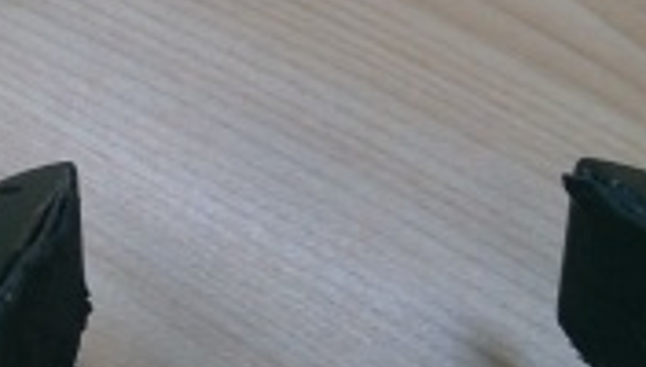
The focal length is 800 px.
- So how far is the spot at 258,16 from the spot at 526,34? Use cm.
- 5.0 cm
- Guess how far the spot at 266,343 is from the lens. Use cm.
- 11.7 cm
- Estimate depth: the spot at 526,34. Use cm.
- 15.1 cm
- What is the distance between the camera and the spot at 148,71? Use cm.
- 14.2 cm
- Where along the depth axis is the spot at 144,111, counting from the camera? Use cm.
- 13.7 cm
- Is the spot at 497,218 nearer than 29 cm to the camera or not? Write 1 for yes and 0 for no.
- 1
